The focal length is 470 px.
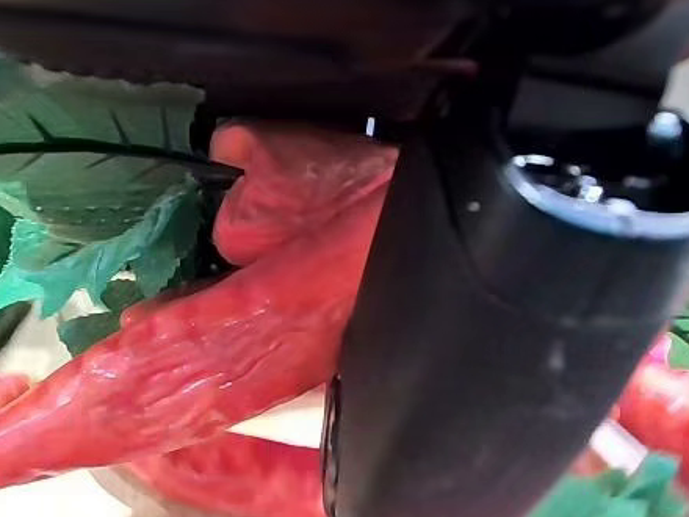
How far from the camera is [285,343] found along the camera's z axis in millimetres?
85

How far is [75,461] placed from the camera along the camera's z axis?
0.09 meters

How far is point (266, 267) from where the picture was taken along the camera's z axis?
0.09 meters

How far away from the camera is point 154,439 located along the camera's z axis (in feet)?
0.29

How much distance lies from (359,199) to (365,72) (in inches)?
1.04

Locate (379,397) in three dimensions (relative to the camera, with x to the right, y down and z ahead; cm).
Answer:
(0.5, 1.9, 6.9)

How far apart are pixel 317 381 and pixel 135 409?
0.03m

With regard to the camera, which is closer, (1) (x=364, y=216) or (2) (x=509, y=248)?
(2) (x=509, y=248)

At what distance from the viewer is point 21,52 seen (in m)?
0.06

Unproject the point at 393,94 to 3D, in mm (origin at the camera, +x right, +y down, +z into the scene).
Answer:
(7, -23, 67)

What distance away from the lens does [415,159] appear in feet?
0.19

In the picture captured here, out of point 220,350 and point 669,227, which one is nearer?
point 669,227

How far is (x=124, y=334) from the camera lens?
0.09 m

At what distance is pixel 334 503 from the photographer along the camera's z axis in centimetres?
8.8

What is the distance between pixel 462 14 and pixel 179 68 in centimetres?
3.8

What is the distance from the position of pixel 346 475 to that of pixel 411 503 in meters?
0.01

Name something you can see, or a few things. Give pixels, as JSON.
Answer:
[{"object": "orange carrot", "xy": [173, 368]}]
